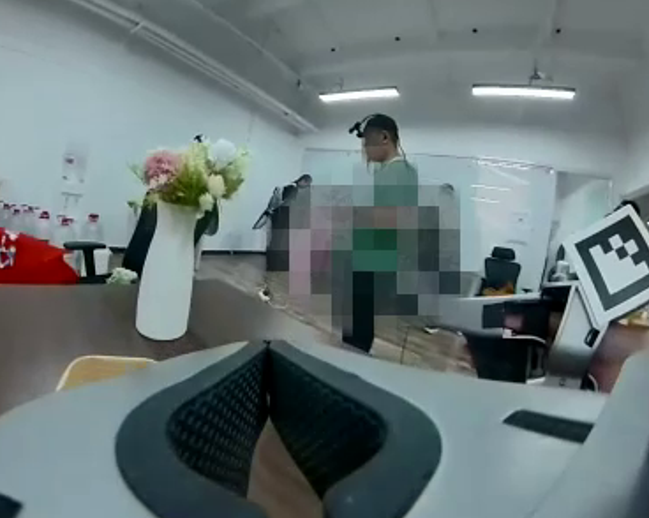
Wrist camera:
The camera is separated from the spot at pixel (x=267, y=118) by 4.222 metres.
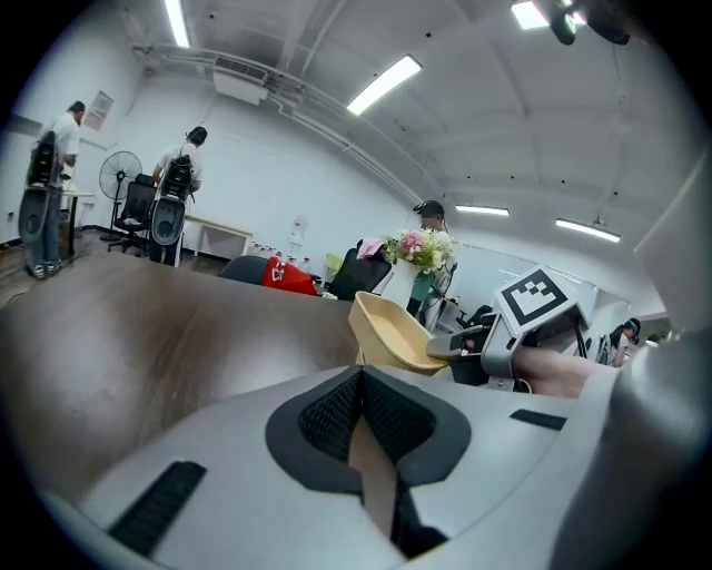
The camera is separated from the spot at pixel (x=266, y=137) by 2.124 metres.
